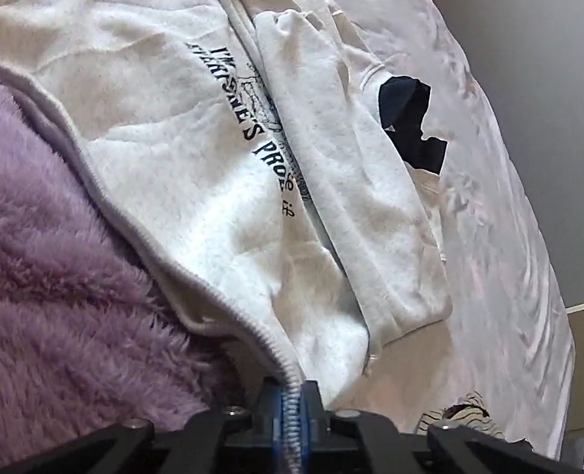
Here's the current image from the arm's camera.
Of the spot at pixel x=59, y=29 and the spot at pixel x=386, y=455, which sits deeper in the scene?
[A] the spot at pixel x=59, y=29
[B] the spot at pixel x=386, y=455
A
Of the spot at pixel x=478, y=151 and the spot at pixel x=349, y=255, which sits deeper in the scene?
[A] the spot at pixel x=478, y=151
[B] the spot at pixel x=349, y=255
A
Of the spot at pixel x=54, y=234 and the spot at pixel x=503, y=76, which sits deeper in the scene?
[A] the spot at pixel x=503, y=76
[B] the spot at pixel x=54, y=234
A
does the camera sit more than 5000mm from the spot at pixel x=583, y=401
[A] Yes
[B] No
B
